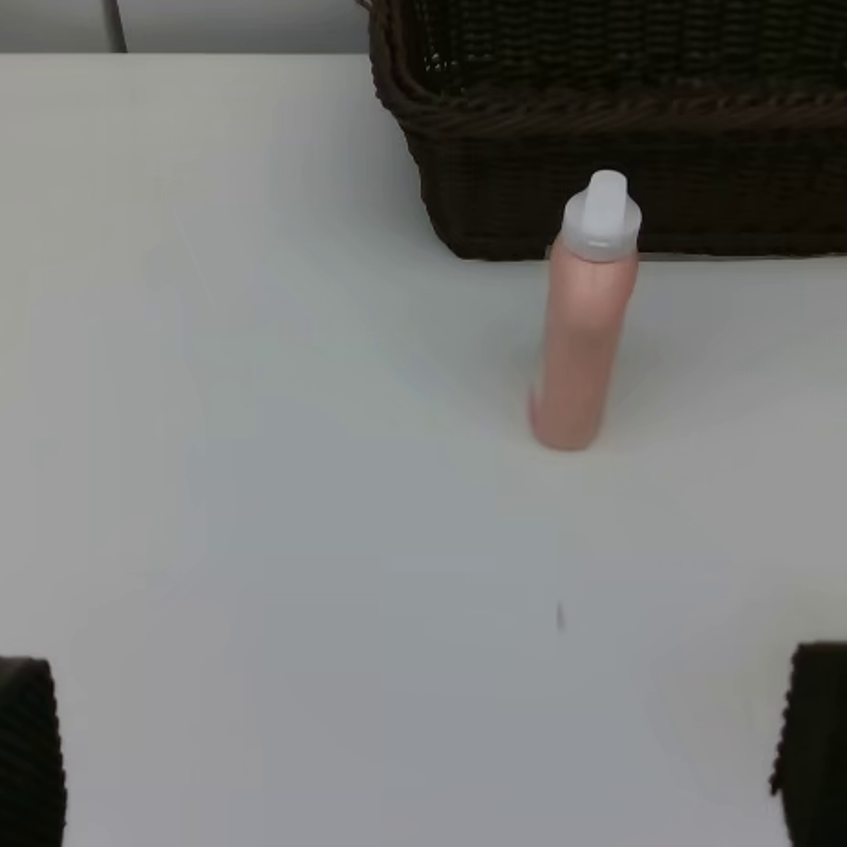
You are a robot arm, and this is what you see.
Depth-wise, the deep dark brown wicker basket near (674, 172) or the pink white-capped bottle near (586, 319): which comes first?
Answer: The pink white-capped bottle, it seems.
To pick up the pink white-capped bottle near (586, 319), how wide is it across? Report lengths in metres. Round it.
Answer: 0.03 metres wide.
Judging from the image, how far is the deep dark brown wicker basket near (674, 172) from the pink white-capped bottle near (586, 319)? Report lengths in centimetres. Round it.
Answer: About 12 centimetres apart.
